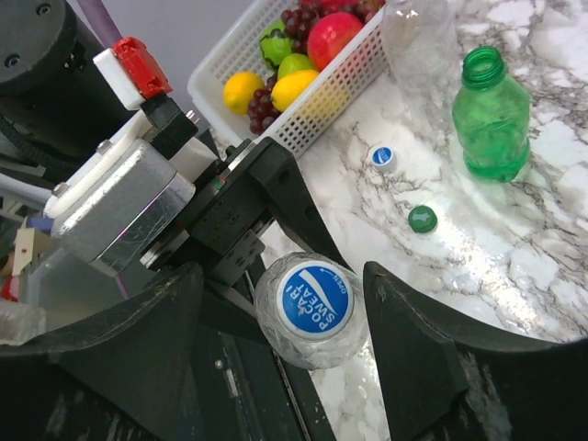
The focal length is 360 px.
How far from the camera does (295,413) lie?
405mm

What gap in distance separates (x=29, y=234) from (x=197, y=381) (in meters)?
1.706

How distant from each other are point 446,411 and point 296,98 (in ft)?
1.452

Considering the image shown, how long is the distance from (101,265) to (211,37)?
629 mm

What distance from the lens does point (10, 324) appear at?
0.690 meters

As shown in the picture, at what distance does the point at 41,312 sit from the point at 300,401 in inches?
25.03

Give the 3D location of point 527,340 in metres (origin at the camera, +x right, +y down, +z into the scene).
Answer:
(0.046, 0.023, 0.070)

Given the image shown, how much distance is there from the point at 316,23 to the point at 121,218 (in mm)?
498

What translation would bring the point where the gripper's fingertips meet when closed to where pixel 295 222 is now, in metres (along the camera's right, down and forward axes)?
(0.005, -0.019, 0.045)

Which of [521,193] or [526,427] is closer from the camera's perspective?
[526,427]

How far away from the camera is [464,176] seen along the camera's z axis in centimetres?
40.6

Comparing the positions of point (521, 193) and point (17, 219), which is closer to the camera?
point (521, 193)

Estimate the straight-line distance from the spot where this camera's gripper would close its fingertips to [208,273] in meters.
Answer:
0.070

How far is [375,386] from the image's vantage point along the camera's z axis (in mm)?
371

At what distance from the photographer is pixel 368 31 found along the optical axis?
0.423 metres

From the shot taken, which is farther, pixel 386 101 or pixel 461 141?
pixel 386 101

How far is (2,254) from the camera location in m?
2.369

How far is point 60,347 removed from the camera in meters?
0.066

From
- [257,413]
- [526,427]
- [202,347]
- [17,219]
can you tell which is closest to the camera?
[526,427]

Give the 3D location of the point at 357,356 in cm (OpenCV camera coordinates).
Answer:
(6.7, 14.6, 39.2)

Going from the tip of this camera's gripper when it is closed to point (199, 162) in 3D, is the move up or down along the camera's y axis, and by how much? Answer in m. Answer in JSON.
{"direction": "up", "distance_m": 0.047}

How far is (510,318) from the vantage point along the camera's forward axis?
1.090ft

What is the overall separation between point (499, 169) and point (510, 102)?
0.273 feet

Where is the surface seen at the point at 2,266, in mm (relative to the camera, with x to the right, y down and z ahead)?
(-1868, 282, 2264)

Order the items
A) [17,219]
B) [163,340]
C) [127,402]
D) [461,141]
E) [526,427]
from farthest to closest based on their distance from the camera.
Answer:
[17,219], [461,141], [163,340], [127,402], [526,427]

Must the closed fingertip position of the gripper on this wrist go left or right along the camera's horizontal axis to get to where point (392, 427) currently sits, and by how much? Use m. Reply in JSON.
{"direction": "right", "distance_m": 0.034}

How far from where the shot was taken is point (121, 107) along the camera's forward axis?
18.2 cm
